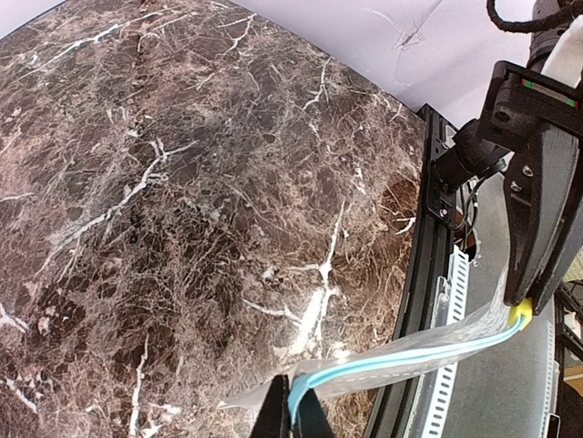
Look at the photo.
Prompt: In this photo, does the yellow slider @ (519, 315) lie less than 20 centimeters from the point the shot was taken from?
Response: yes

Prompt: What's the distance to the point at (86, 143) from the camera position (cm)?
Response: about 29.1 centimeters

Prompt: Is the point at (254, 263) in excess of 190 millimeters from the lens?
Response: yes

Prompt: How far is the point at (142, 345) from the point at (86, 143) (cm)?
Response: about 22.1 centimeters

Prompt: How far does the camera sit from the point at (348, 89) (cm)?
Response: about 51.3 centimeters

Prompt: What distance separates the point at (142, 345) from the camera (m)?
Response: about 0.239 meters

